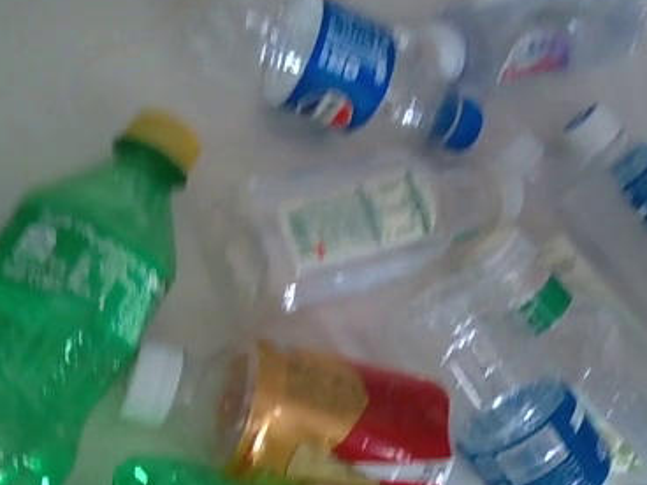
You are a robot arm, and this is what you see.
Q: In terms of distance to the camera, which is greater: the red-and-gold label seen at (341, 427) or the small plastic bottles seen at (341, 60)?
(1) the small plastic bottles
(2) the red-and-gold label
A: (1)
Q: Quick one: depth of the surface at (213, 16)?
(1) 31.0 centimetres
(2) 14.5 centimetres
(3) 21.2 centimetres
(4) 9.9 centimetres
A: (1)
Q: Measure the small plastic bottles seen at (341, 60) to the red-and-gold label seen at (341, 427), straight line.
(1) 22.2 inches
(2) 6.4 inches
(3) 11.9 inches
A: (2)
